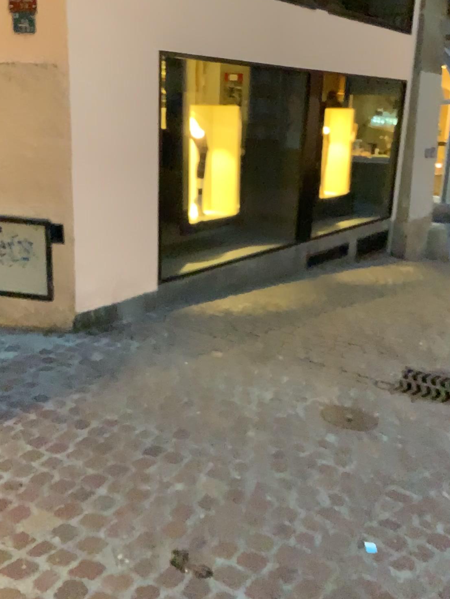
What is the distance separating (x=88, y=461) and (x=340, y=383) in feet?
5.43

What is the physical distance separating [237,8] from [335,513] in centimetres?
388

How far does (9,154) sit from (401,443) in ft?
9.61

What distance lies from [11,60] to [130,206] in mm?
1170

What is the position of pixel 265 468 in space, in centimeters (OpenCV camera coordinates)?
(17, 71, 278)

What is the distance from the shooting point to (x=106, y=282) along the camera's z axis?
4540 mm

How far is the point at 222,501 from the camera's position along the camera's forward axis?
2.50 m

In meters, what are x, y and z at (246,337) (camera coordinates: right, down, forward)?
(0.15, 0.26, 4.49)

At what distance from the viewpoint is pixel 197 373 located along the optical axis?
12.4 feet

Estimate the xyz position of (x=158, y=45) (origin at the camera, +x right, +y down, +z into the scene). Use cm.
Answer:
(-45, -172, 439)

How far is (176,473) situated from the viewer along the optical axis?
2684 millimetres

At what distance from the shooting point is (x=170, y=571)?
2.08 meters

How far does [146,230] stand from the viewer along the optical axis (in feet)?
15.3

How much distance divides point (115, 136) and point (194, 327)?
1404mm

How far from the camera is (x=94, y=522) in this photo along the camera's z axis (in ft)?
7.62

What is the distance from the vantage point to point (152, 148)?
4506mm

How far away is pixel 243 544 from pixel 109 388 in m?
1.46

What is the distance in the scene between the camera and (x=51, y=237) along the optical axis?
4.23m
